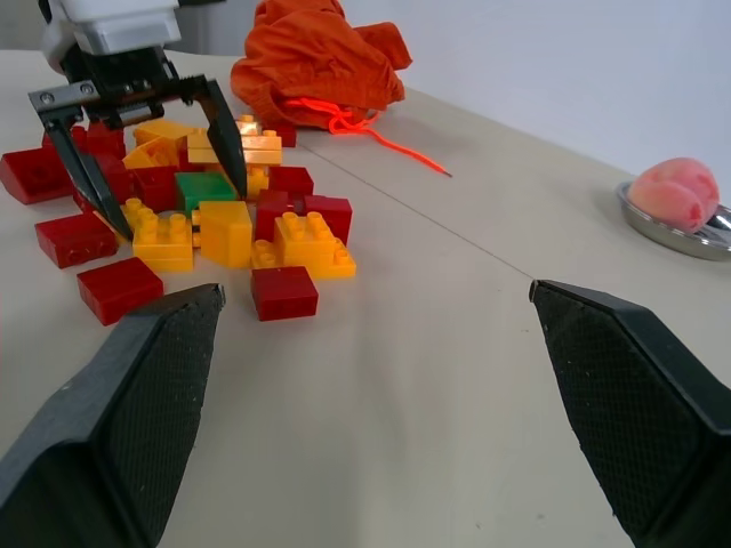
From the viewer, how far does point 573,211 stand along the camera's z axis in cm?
43.9

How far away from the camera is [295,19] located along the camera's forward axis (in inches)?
18.45

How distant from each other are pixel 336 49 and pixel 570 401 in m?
0.479

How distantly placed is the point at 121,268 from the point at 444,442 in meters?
0.177

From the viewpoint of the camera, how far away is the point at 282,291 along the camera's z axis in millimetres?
237

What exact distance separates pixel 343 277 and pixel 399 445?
0.119 meters

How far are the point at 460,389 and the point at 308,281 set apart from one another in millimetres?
97

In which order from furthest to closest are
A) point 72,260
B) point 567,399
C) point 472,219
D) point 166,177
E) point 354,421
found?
1. point 472,219
2. point 166,177
3. point 72,260
4. point 354,421
5. point 567,399

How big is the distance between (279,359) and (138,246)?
4.01 inches

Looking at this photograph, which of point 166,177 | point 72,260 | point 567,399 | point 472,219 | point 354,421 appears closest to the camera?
point 567,399

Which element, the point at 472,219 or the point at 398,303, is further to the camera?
the point at 472,219

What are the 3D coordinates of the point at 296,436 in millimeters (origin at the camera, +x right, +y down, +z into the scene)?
(-25, 67, 183)

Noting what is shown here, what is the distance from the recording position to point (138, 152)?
1.062 ft

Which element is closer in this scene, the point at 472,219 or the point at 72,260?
the point at 72,260

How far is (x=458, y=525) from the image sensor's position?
16.3 cm

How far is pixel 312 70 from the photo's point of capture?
48.5 centimetres

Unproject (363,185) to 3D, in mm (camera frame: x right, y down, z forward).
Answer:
(4, -78, 408)

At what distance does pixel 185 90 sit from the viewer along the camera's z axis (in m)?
0.272

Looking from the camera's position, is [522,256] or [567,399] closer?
[567,399]

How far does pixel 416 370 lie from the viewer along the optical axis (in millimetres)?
226

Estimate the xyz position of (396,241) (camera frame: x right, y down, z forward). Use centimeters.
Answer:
(2.8, -2.3, 33.3)

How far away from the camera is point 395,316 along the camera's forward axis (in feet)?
0.851

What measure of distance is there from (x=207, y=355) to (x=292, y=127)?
17.70 inches
